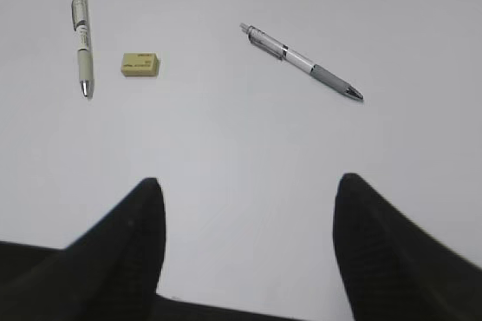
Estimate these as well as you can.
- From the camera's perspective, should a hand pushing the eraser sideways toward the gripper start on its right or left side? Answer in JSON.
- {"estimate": "left"}
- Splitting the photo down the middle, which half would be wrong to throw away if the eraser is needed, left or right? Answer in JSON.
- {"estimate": "left"}
